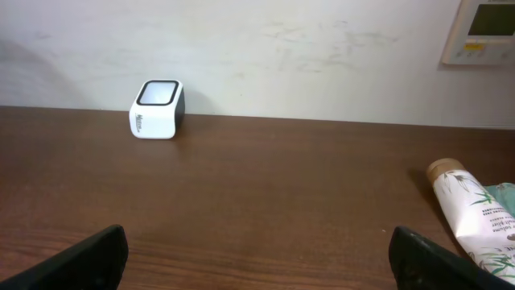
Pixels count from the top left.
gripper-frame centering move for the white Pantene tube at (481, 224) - 0.26 m right, then 0.14 m down.
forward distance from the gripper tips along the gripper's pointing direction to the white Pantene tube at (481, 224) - 0.16 m.
